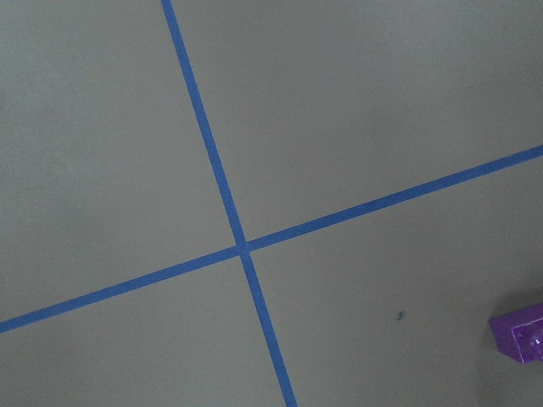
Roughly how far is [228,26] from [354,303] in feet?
0.978

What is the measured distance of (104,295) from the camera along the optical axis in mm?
380

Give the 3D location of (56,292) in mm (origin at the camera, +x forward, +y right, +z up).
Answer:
(383, -210, -85)

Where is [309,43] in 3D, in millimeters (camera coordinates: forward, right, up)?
(391, 37, 161)

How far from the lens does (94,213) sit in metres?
0.388

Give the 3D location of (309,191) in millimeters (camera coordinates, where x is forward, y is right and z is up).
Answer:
(378, 36, 14)

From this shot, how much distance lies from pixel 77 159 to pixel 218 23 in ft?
0.646

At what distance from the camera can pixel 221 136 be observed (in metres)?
0.388

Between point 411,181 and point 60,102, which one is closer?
point 411,181

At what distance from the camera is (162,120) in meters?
0.392

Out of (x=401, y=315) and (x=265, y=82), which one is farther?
(x=265, y=82)

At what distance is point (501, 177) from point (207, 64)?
304 millimetres

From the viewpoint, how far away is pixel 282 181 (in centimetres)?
38.0

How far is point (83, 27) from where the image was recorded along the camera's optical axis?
406 millimetres

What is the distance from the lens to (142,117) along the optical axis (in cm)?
39.4

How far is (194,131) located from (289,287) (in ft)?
0.583

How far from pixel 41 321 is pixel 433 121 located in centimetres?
42.4

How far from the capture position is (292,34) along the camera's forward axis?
393 mm

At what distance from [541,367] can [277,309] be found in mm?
243

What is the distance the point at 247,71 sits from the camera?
0.392 metres
